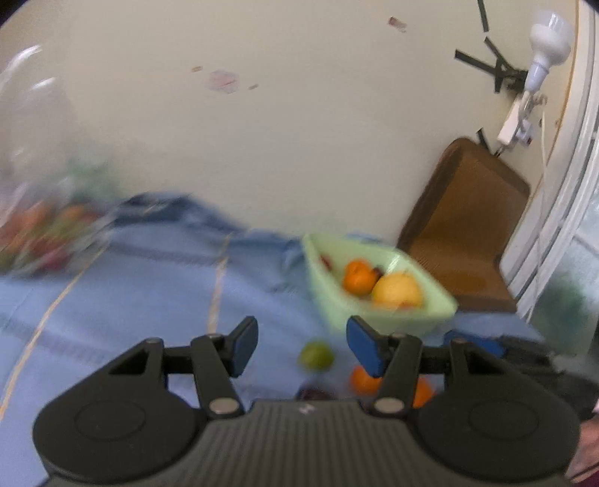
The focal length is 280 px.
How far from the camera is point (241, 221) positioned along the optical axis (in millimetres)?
397

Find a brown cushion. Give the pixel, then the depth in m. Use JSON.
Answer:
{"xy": [464, 225], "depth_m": 0.486}

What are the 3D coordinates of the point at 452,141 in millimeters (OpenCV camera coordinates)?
(252, -198, 404)

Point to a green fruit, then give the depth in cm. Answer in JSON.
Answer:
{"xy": [316, 355], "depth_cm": 21.9}

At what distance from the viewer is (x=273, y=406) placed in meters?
0.057

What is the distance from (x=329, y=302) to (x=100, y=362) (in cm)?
21.4

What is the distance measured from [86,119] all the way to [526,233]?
36.59 inches

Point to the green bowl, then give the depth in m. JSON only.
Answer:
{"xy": [337, 300], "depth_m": 0.253}

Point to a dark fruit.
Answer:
[313,394]

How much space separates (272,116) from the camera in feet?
1.068

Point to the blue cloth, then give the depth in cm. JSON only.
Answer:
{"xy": [150, 285], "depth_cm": 24.9}

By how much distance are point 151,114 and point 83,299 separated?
0.233 meters

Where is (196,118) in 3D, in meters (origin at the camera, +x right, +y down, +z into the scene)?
(-0.137, -0.173, 0.300)

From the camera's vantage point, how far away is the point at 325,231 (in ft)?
1.460

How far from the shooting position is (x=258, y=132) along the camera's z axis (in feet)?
1.093

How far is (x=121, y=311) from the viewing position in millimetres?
206

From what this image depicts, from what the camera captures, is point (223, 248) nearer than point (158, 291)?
No

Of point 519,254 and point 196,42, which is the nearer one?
point 196,42

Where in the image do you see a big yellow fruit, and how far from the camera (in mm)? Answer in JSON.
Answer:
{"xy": [397, 290], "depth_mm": 304}

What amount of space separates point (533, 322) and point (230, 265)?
732 millimetres

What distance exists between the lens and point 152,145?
300 mm

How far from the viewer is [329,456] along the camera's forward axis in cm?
4.2

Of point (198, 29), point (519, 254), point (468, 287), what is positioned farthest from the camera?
point (519, 254)
